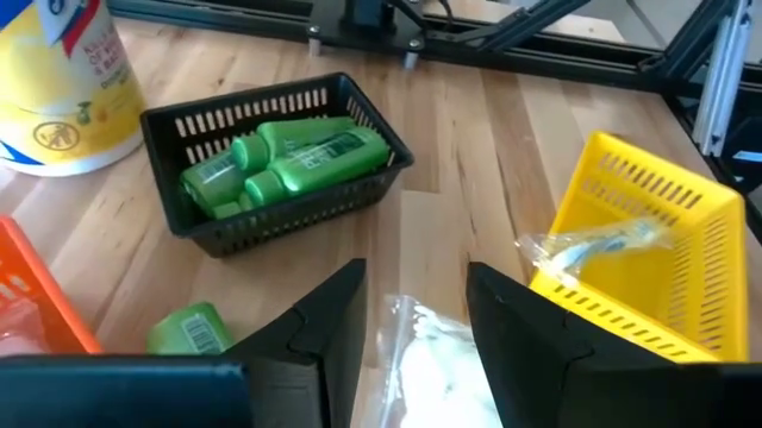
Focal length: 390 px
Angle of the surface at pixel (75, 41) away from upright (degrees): 0
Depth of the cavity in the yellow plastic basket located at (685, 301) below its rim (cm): 5.3
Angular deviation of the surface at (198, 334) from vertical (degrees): 80
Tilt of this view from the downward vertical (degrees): 38
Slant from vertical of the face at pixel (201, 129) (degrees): 18
